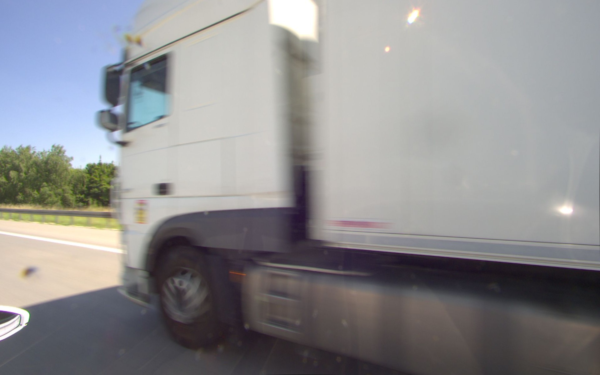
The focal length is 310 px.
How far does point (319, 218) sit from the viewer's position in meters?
2.13

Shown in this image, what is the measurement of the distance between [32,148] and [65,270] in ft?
254

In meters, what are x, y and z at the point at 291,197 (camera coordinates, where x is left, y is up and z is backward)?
(0.07, -0.03, -2.33)

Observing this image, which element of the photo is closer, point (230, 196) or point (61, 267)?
point (230, 196)

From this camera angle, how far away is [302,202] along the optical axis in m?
2.27

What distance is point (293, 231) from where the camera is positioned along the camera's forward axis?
2.27 metres

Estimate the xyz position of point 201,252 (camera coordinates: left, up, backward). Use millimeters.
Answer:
(915, -528, -2826)

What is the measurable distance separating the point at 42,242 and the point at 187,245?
34.6 feet

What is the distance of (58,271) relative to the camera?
20.4ft

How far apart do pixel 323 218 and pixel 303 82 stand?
1.00 meters

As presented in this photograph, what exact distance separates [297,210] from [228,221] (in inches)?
28.2

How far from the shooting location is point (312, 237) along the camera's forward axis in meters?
2.20

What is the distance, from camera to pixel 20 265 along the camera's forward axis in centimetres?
677

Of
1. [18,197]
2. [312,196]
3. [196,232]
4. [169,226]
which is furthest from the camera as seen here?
[18,197]

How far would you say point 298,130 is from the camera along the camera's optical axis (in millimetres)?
2323

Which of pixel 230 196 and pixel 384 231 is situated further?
pixel 230 196

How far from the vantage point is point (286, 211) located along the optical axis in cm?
233

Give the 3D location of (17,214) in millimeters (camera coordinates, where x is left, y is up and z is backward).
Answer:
(21420, -1527, -23182)

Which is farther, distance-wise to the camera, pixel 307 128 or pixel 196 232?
pixel 196 232

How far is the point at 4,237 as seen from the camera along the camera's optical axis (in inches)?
455

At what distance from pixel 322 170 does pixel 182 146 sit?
1.57 metres

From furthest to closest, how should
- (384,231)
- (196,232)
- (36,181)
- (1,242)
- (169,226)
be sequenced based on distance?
1. (36,181)
2. (1,242)
3. (169,226)
4. (196,232)
5. (384,231)

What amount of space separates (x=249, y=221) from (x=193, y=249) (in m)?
0.74
